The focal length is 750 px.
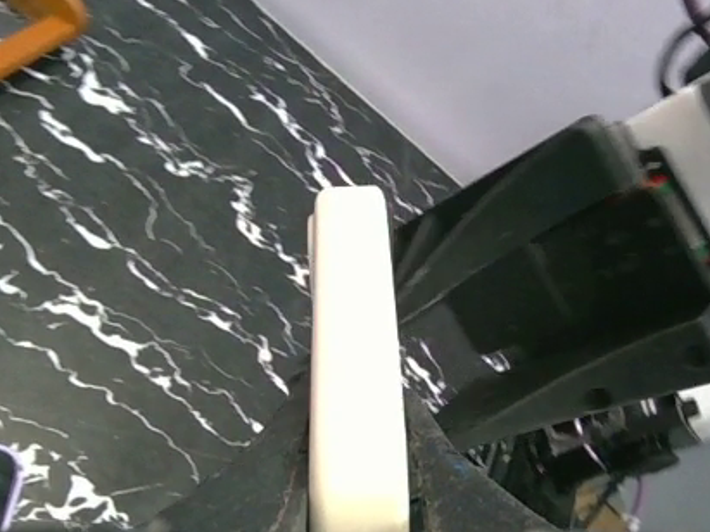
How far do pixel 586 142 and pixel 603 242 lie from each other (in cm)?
3.5

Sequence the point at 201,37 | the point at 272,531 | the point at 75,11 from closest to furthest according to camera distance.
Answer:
the point at 272,531 < the point at 75,11 < the point at 201,37

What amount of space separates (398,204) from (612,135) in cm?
49.9

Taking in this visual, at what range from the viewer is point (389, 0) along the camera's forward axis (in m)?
0.742

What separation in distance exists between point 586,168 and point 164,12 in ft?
1.776

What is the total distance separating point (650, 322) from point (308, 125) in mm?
508

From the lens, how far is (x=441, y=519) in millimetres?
79

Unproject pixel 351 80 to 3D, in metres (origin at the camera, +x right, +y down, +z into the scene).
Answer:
(-0.003, -0.188, 0.772)

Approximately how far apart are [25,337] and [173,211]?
0.152 metres

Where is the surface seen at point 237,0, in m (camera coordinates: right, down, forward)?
(-0.112, -0.254, 0.734)

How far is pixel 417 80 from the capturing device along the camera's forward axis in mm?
780

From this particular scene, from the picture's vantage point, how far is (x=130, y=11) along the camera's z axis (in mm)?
640

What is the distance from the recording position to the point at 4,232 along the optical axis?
46.8 centimetres

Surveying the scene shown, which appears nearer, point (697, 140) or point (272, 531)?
point (272, 531)

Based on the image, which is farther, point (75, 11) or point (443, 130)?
point (443, 130)

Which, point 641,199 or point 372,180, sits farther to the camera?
point 372,180

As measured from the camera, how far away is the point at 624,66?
2.281ft

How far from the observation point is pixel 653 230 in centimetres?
21.7

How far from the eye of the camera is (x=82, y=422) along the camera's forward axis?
430 millimetres

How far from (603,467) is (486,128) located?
1.215ft

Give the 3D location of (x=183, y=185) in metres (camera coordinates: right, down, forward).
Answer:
(-0.129, -0.060, 0.572)

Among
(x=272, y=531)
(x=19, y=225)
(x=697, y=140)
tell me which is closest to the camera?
(x=272, y=531)

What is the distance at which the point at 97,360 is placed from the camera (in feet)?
1.496
